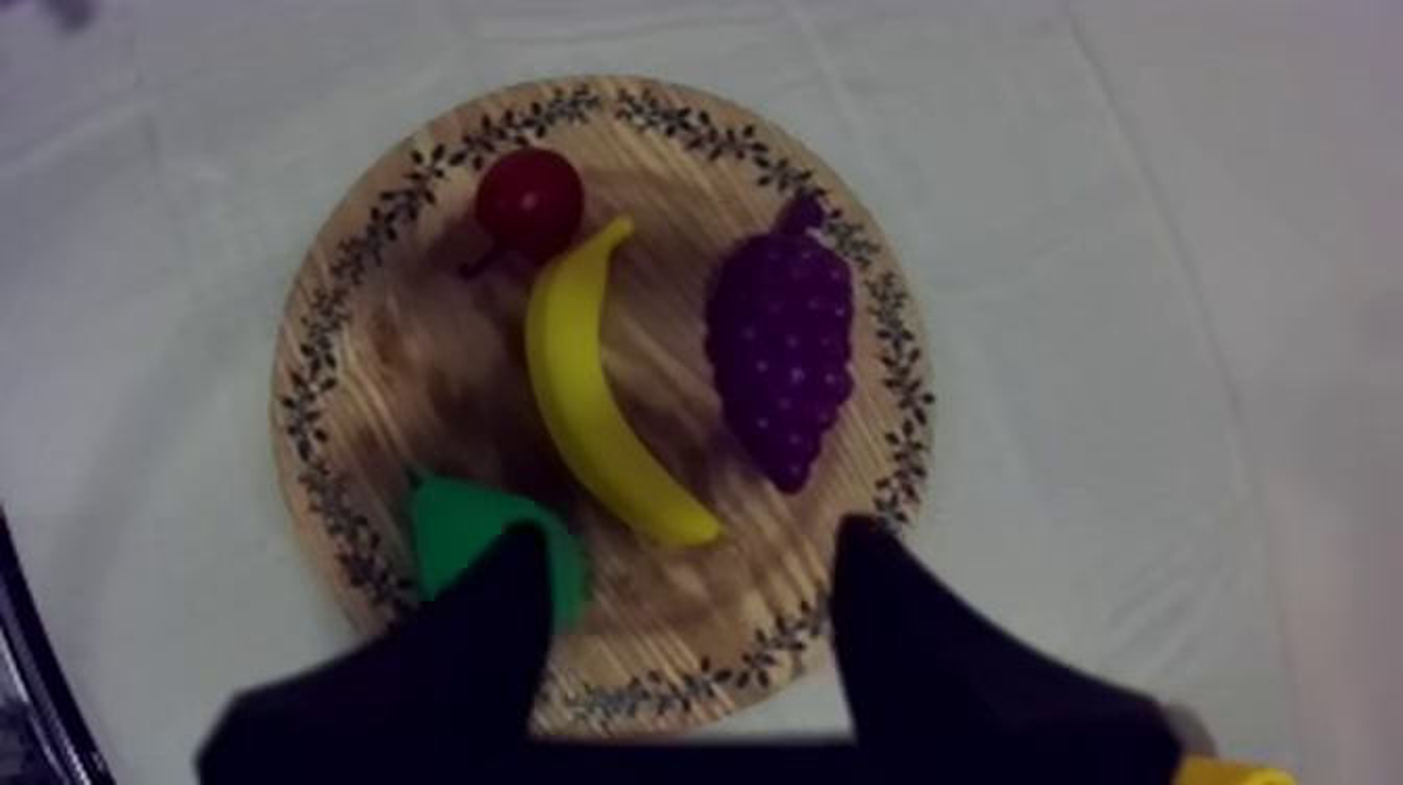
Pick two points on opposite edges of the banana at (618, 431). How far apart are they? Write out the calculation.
Actual size ≈ 12.2 cm
Opposite edges: (567, 252), (648, 533)
Size in pixels = √((648 - 567)² + (533 - 252)²) = 292 px
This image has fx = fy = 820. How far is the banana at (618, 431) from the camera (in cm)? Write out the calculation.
Distance = focal length · actual size / size in pixels = 820 · 12.2 / 292 = 34.3 cm
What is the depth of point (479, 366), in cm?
34.4
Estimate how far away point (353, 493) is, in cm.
31.8
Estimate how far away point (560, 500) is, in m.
0.35
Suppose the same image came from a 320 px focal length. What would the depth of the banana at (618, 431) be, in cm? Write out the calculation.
Distance = focal length · actual size / size in pixels = 320 · 12.2 / 292 = 13.4 cm
